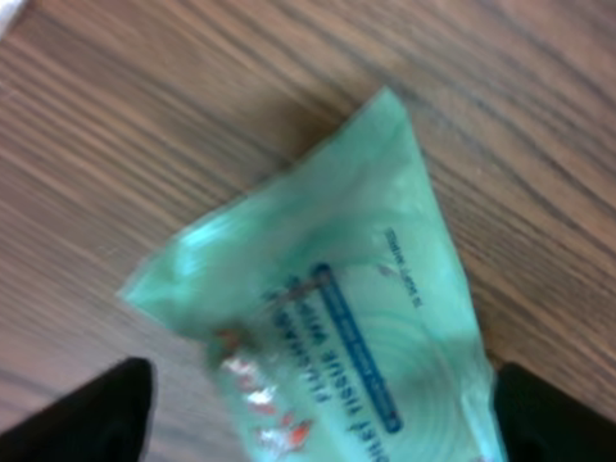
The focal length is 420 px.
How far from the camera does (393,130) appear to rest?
0.373ft

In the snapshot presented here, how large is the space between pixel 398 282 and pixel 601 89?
0.077 metres

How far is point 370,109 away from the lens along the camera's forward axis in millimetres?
114

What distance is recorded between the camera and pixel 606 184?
0.370 feet

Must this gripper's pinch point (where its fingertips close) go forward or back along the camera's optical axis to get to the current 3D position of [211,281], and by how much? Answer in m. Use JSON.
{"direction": "forward", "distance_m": 0.028}

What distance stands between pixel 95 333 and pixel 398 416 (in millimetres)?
96

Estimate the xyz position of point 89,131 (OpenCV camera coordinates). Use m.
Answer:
(-0.062, -0.028, 0.121)

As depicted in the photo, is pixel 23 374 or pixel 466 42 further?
pixel 23 374

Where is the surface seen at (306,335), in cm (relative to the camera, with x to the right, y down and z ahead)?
(0.0, 3.1, 12.3)

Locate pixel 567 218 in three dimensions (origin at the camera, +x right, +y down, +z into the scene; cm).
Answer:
(7.5, -0.4, 11.5)

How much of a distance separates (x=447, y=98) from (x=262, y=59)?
5.2 centimetres

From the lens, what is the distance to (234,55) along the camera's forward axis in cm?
11.4

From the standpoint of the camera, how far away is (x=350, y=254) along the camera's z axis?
0.120m

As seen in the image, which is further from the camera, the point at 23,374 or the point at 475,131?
the point at 23,374

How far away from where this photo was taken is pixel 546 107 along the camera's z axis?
11.0 centimetres

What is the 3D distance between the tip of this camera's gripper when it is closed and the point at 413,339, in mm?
40

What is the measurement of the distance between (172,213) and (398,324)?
2.91 inches

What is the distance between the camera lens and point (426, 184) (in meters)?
0.115

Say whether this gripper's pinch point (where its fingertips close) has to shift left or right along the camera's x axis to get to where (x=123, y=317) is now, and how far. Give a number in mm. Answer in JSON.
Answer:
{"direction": "left", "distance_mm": 60}

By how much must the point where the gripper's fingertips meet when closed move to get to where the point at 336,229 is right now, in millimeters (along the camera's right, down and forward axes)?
(4, -35, 25)

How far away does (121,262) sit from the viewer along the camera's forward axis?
127mm

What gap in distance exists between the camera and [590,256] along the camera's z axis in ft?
0.383

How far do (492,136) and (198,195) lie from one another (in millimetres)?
85

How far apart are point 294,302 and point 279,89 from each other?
6.1cm
